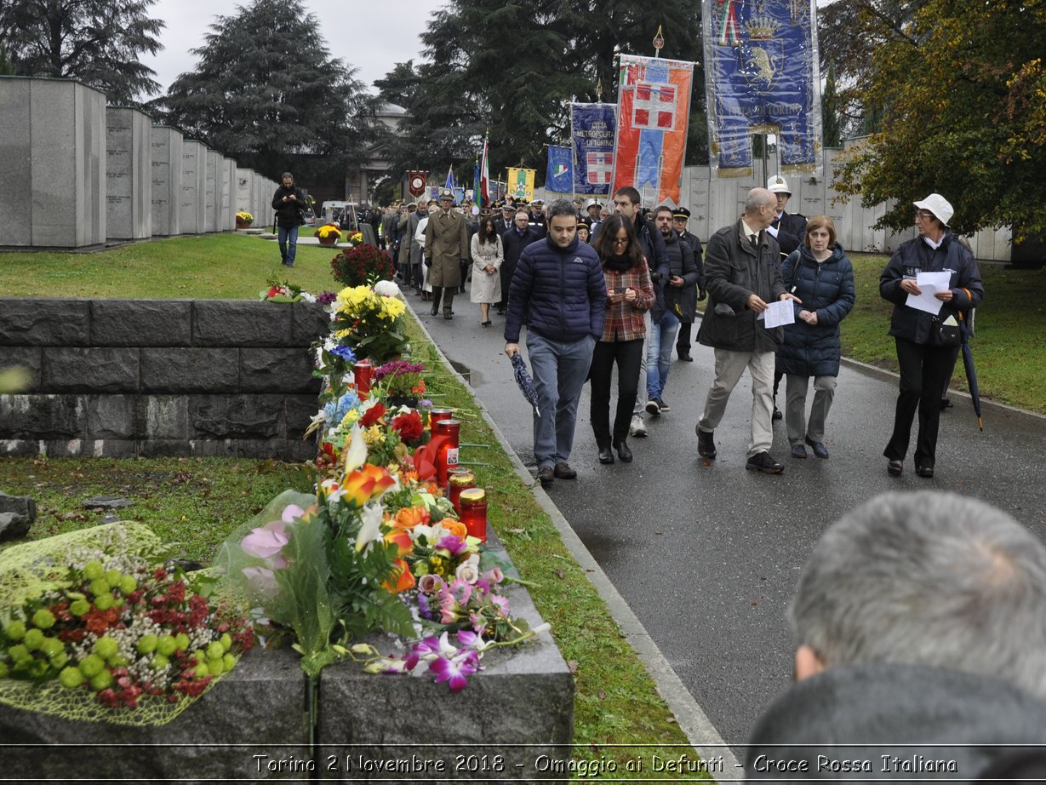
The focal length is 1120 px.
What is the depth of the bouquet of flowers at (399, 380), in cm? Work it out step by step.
Edges: (373, 383), (425, 383)
True size ≈ 30.8 cm
Size in pixels = 425 − 373 = 52 px
Distance from the camera = focal length × true size / size in pixels = 1120 × 30.8 / 52 = 663.4 cm
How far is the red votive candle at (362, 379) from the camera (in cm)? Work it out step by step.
Edges: (364, 359), (364, 399)
True size ≈ 23.8 cm
Size in pixels = 399 − 359 = 40 px
Distance from the camera = focal length × true size / size in pixels = 1120 × 23.8 / 40 = 666.4 cm
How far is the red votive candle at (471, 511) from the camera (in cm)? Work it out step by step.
Edges: (480, 488), (480, 542)
True size ≈ 21.6 cm
Size in pixels = 542 − 488 = 54 px
Distance from the camera = focal length × true size / size in pixels = 1120 × 21.6 / 54 = 448.0 cm
